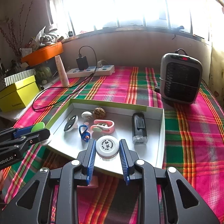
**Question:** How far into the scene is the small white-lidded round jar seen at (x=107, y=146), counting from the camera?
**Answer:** 0.110 m

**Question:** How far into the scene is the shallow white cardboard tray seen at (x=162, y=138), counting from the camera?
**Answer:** 0.163 m

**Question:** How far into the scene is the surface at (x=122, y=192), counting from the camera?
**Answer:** 0.130 m

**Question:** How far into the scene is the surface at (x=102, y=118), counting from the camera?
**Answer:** 0.236 m

